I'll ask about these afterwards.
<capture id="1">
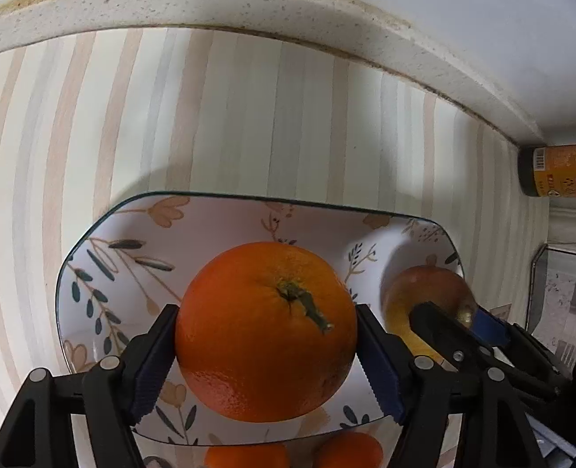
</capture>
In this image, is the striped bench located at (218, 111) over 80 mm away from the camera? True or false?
true
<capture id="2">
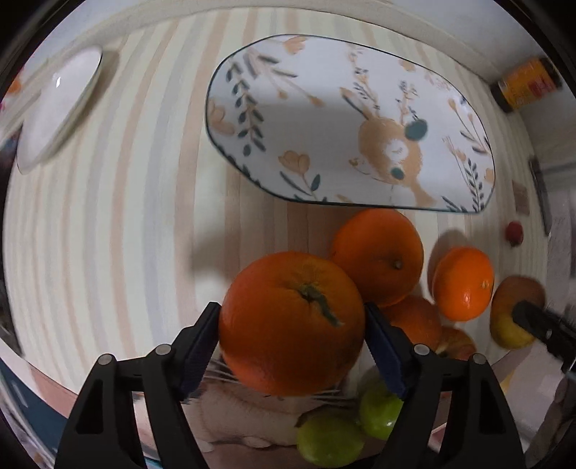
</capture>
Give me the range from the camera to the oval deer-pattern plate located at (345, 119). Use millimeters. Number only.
150
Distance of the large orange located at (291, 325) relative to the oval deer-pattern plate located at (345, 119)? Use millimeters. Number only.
153
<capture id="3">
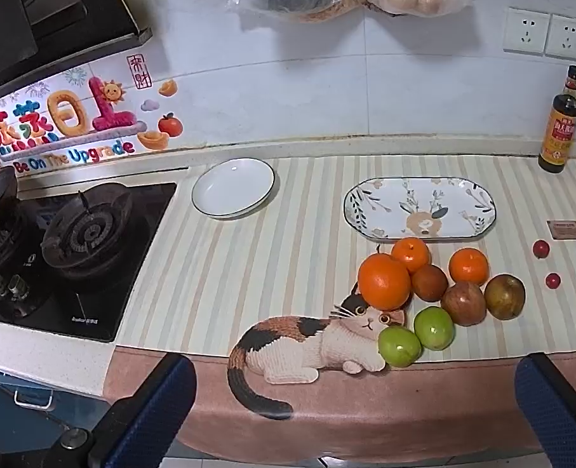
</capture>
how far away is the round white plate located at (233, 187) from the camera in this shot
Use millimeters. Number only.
819
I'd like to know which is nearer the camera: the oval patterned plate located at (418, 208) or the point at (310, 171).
oval patterned plate located at (418, 208)
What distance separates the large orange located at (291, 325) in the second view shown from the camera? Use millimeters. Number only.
80
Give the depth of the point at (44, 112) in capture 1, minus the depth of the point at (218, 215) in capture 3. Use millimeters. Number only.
-646
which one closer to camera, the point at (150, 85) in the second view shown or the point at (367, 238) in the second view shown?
point at (367, 238) in the second view shown
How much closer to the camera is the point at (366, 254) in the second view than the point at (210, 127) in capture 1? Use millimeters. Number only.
29
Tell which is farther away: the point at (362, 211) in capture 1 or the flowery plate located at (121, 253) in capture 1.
point at (362, 211) in capture 1
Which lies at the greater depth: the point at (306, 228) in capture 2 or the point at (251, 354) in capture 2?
point at (306, 228) in capture 2
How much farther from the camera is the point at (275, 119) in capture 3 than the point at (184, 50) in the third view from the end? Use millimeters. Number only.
681
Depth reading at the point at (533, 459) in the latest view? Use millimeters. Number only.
922
